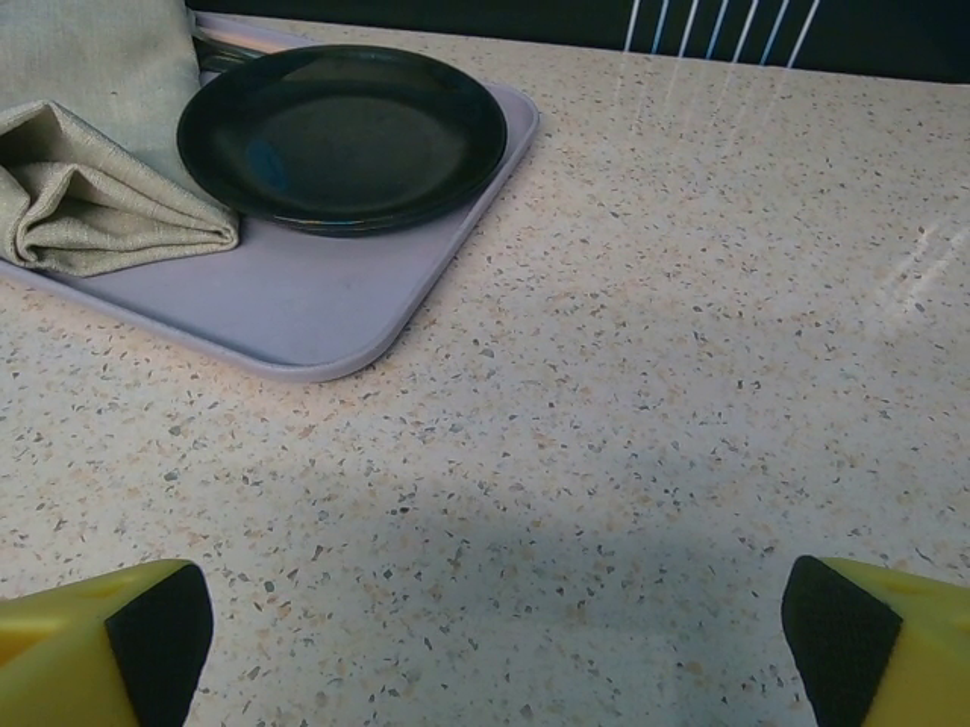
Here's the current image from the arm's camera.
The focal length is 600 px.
Looking at this frame, how far are the fingertips from the black plate at 341,134?
[A] 70 millimeters [B] 253 millimeters [C] 481 millimeters [D] 133 millimeters
Answer: B
Please find the distance between the folded grey-green cloth at 91,196 and the gripper's fingertips.
[A] 223 millimeters [B] 466 millimeters
Answer: A
Gripper needs to go left or right to reach the lilac tray at 320,296?
[A] left [B] right
Answer: A
